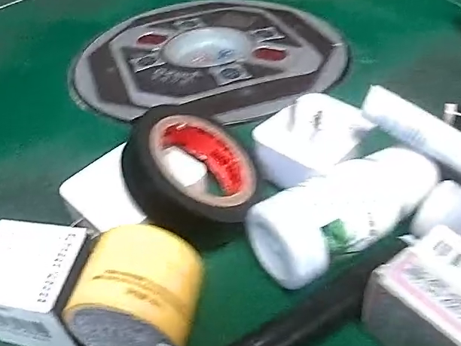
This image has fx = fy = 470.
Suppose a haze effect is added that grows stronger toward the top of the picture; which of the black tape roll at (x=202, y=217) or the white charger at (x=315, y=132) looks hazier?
the white charger
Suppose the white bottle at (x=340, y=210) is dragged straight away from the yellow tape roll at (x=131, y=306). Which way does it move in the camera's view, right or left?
right
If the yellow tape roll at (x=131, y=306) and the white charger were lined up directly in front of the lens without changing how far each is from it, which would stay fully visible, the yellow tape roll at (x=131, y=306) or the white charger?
the yellow tape roll
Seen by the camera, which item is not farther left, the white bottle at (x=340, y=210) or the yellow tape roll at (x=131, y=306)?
the white bottle
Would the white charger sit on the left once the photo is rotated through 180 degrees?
yes
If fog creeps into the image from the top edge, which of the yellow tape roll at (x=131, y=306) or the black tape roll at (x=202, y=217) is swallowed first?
the black tape roll
